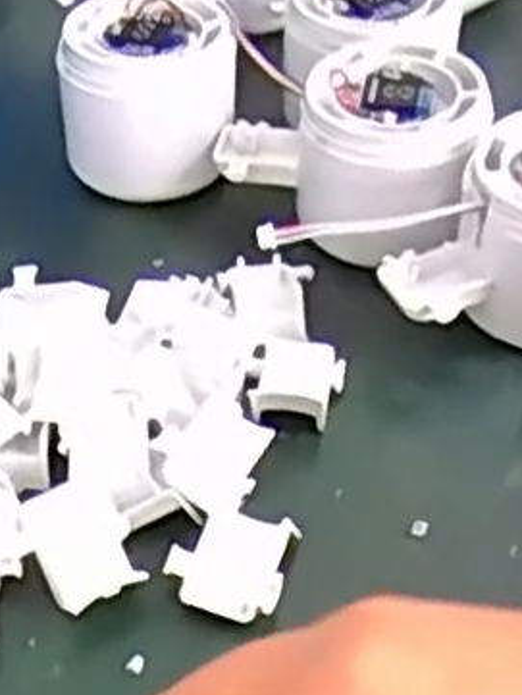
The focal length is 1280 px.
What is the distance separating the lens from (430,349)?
40.0 cm

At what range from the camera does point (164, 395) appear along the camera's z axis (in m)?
0.358

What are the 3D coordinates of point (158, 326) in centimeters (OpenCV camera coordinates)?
(-3.0, -0.6, 37.9)

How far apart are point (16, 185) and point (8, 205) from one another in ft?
0.036

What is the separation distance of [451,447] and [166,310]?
93 mm

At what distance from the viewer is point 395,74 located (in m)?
0.415

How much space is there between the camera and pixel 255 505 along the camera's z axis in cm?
34.2

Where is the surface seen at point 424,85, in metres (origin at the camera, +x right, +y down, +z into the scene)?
(0.050, -0.080, 0.411)

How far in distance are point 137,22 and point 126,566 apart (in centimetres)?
19.8

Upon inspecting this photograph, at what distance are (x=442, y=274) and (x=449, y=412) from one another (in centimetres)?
4.1

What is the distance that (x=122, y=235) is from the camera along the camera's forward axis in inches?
17.30

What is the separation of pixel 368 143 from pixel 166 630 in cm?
16.1

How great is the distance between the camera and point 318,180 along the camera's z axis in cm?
41.5

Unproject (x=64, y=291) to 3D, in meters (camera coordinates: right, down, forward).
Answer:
(-0.059, -0.017, 0.386)

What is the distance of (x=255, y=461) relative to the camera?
35.2 centimetres

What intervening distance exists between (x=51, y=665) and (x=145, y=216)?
18.0 cm

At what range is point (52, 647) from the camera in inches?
12.41

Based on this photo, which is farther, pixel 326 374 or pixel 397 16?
pixel 397 16

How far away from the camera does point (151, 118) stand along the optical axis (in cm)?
41.7
